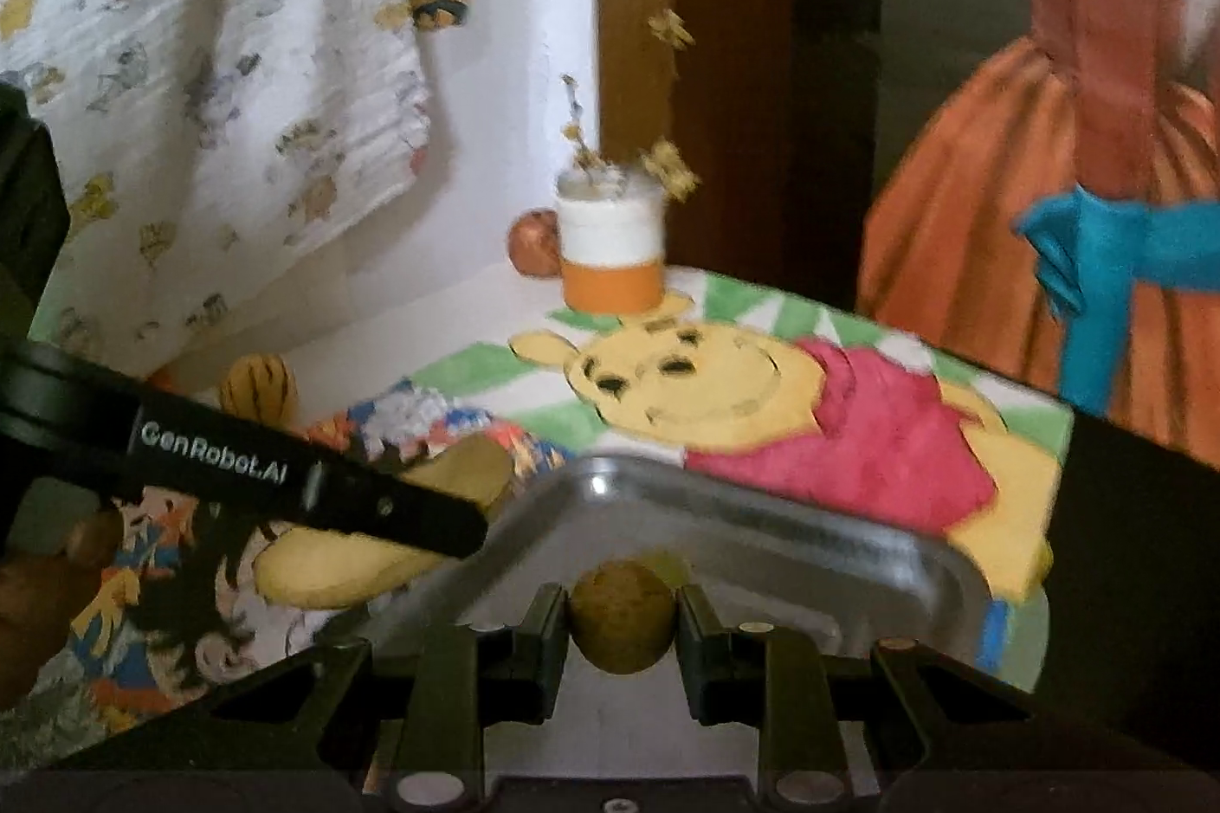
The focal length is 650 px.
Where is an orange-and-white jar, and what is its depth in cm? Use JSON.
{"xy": [611, 210], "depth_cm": 43.3}
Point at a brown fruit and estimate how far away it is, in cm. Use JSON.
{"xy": [621, 605], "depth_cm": 12.7}
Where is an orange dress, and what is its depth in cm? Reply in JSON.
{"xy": [1082, 101], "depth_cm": 41.1}
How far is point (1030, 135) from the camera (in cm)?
46.4
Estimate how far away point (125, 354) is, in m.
0.341
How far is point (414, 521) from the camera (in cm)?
15.5
